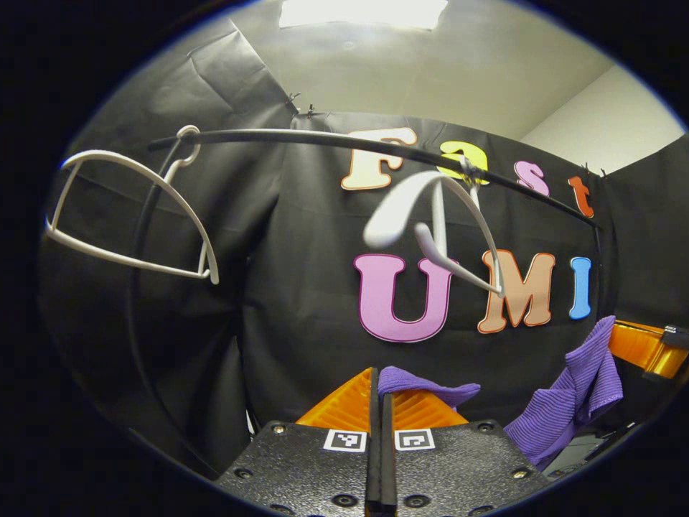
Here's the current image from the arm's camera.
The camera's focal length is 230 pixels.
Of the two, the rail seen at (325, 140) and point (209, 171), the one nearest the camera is the rail seen at (325, 140).
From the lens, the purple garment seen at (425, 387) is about 4.0 inches away.
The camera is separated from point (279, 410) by 21.5 inches.
